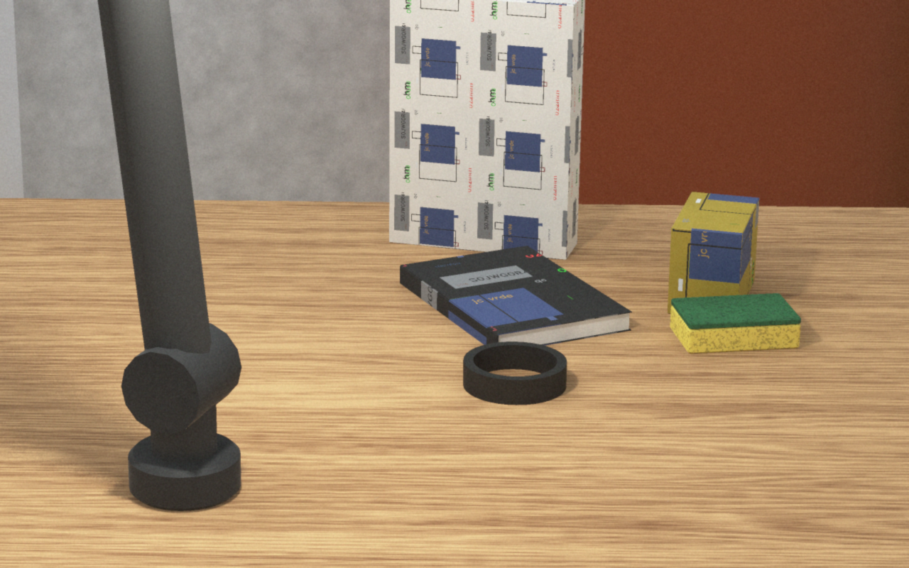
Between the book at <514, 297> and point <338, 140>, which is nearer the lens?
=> book at <514, 297>
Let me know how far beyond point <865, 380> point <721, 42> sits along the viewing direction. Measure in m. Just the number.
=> 2.20
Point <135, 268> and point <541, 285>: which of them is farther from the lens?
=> point <541, 285>
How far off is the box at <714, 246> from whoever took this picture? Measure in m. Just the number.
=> 2.25
